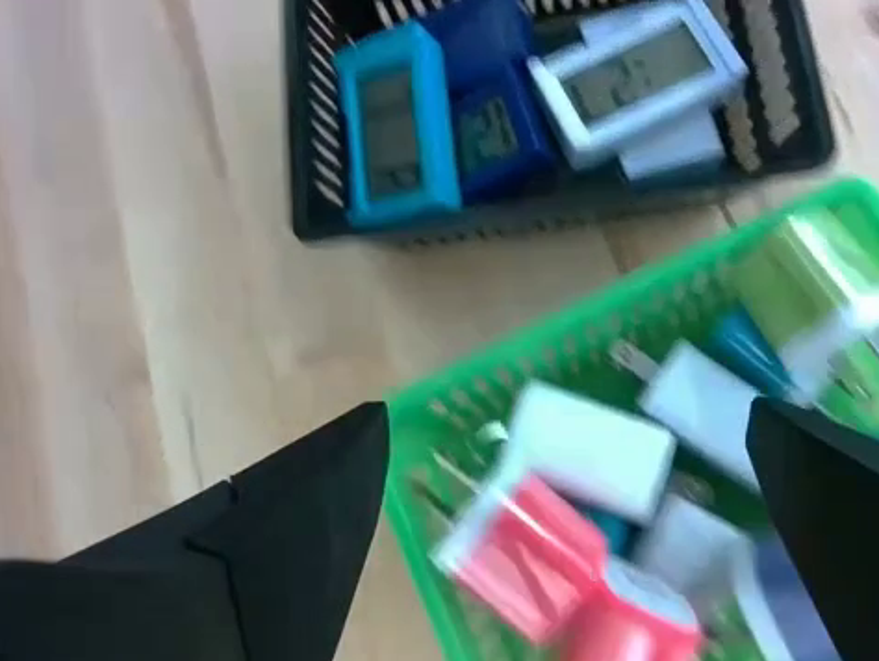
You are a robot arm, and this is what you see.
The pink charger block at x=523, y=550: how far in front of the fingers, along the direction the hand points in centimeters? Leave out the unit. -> 2.0
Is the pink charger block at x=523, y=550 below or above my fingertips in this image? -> below
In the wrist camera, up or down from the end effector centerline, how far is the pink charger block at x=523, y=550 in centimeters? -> 4.4 down
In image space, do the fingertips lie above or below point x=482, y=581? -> above
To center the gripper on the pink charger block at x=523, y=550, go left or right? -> left
